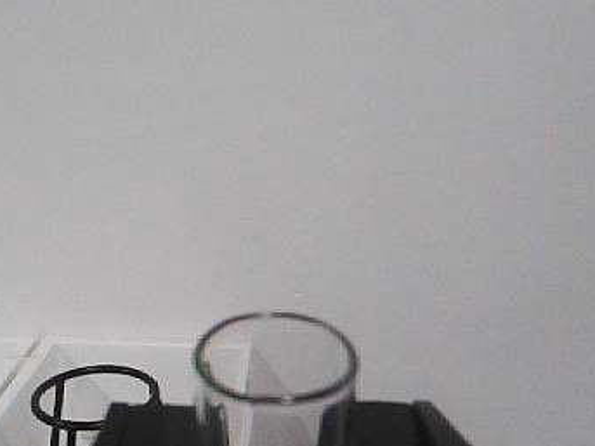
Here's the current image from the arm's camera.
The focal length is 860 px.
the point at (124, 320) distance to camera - 66.6 cm.
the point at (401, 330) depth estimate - 66.2 cm.
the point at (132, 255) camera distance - 65.2 cm.
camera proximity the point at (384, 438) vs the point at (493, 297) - The point at (384, 438).
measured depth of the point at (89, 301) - 66.3 cm.
